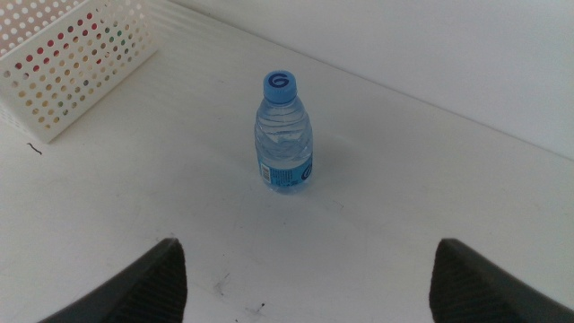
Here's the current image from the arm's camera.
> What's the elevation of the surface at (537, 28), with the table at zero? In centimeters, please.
14.9 centimeters
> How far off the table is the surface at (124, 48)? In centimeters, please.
4.4 centimeters
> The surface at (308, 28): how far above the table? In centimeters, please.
4.2 centimeters
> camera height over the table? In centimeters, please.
42.4 centimeters
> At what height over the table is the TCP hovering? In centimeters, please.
30.9 centimeters
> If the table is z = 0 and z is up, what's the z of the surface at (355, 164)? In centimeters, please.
0.0 centimeters
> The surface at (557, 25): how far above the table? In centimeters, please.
15.9 centimeters
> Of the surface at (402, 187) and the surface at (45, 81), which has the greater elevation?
The surface at (45, 81)
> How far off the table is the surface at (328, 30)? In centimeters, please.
5.1 centimeters
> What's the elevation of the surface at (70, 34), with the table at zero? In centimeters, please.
11.0 centimeters
